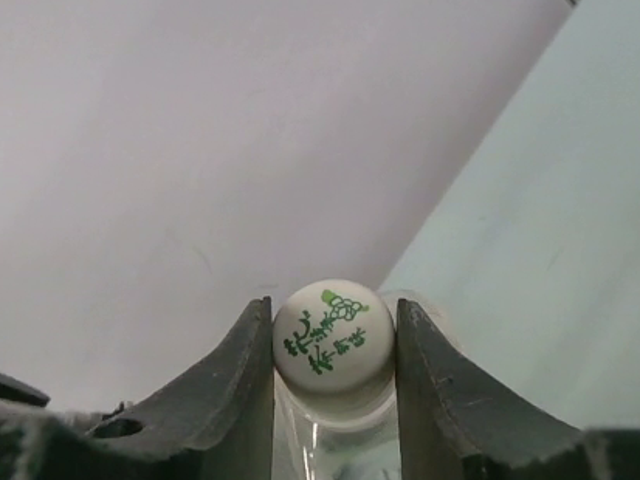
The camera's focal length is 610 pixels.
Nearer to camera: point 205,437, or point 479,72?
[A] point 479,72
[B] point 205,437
B

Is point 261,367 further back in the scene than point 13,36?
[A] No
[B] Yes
A

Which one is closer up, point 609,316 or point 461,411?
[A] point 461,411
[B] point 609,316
A

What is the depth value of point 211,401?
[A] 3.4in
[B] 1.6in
A

